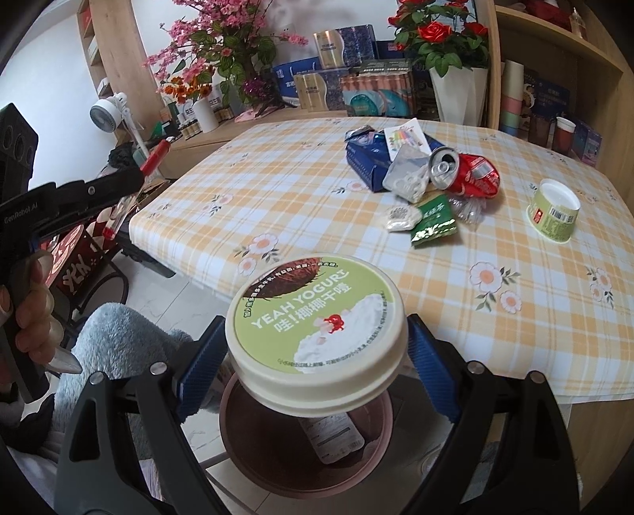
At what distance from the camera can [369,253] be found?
26.4cm

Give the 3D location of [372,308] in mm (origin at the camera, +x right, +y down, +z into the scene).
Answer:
(23, 23, 100)

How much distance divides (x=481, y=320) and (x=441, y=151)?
0.663 feet

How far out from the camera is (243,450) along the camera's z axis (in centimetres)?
29.4

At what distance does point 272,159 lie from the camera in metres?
0.503

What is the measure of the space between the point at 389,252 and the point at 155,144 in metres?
1.957

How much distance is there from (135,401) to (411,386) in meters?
0.645

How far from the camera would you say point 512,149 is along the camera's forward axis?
0.374 metres

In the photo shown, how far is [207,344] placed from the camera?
0.088 m

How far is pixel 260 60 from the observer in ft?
2.975

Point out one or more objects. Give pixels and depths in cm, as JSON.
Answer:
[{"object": "bin", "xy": [277, 456], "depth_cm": 38.3}, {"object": "white wrapper", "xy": [333, 438], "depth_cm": 42.5}, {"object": "yogurt tub", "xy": [317, 333], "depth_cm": 9.3}]

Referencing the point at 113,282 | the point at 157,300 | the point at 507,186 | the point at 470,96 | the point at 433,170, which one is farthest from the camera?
the point at 113,282

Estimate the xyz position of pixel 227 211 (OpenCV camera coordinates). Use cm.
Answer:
(-15.2, -7.1, 38.9)

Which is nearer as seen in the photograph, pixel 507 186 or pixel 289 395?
pixel 289 395

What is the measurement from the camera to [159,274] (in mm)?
1098

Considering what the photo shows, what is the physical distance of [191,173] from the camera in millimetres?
582

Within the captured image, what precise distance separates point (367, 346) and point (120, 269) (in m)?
1.765

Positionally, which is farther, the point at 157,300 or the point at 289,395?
the point at 157,300
